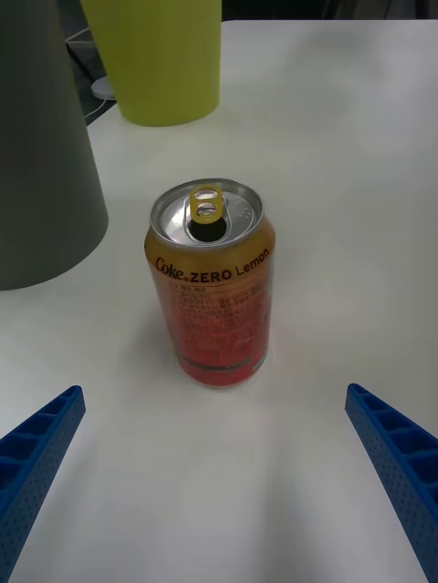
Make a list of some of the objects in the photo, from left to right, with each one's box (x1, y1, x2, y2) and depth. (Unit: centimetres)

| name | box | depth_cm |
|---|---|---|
| dark gray bin | [0, 0, 108, 290] | 29.8 |
| yellow-green bin | [81, 0, 222, 126] | 45.7 |
| red and gold soda can | [145, 179, 276, 387] | 15.8 |

